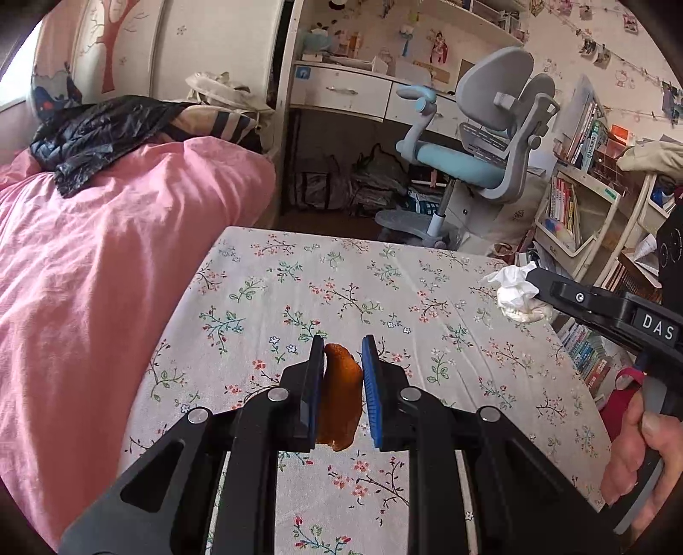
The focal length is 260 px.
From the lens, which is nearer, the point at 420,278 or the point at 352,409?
the point at 352,409

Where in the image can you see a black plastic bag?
(98, 136)

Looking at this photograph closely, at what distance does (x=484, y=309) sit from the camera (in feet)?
1.040

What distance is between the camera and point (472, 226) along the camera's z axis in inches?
41.16

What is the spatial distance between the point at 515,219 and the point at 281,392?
1.080 m

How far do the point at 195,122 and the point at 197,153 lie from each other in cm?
15.3

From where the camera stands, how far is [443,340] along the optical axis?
264mm

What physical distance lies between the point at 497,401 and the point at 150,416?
30.7cm

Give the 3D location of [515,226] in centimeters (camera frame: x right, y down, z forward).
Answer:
(69.6, -20.6, 86.6)

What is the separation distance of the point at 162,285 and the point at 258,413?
0.229 metres

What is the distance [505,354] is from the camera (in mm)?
257

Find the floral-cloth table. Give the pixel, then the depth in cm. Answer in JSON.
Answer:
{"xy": [298, 290], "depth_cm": 28.6}

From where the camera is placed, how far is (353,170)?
144.5cm

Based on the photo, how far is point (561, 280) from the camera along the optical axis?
11.1cm

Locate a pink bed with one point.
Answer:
(106, 255)

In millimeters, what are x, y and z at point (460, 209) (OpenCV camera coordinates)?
(579, -329, 1142)

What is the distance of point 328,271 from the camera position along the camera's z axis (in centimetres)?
32.0

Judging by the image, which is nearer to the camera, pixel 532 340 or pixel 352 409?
pixel 352 409

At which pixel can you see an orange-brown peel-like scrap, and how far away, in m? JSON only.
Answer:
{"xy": [339, 397], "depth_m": 0.105}

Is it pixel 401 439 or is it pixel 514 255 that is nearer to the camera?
pixel 401 439

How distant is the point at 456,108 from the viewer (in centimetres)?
92.9
